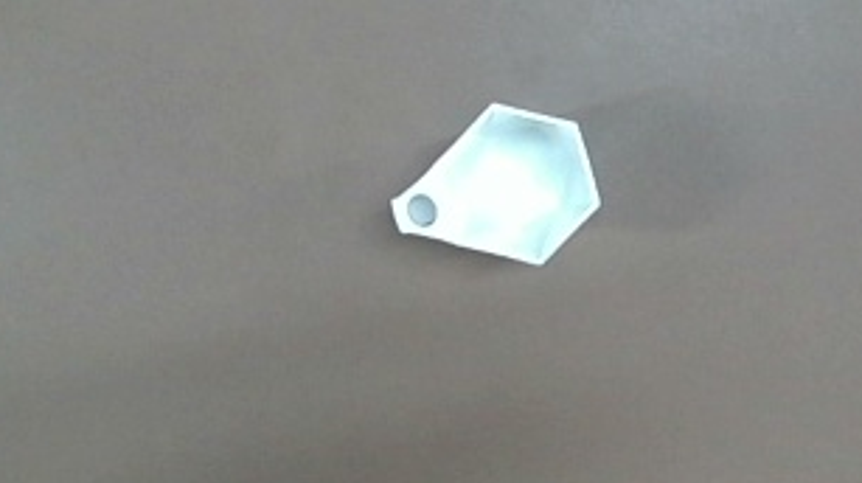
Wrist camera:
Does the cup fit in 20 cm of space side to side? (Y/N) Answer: Y.
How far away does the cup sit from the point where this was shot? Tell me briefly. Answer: Measured from the camera, the cup is 63.0 cm away.
